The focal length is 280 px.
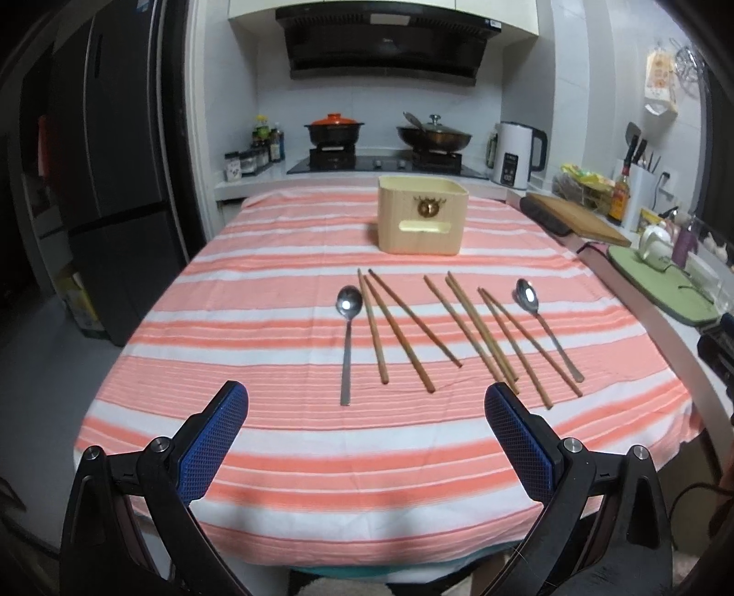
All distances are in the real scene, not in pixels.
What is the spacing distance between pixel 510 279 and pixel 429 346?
9.45 inches

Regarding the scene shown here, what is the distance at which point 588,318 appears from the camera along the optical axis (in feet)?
1.200

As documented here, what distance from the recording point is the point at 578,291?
42.8cm

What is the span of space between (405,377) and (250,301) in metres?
0.253

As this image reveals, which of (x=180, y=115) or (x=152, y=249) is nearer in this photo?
(x=180, y=115)

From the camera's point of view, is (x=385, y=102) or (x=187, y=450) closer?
(x=187, y=450)

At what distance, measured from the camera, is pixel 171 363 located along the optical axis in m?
0.293

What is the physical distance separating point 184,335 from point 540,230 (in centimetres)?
83.5

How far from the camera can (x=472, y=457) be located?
0.688 feet

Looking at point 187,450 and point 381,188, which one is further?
point 381,188

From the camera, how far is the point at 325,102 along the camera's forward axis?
44.76 inches

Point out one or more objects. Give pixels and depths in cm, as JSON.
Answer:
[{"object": "cream utensil box", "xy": [422, 213], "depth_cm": 47.2}, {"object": "striped tablecloth", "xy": [284, 440], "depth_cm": 22.8}, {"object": "kettle", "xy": [516, 153], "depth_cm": 77.2}]

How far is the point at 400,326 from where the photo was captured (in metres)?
0.359

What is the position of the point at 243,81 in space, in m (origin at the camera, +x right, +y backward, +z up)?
(-0.533, -0.881, 0.983)

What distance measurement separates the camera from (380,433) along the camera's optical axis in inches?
9.35

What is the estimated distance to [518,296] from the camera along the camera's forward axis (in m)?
0.400

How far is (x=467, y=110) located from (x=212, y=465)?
1608mm

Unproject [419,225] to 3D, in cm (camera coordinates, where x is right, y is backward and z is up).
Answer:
(10.0, -49.0, 13.9)
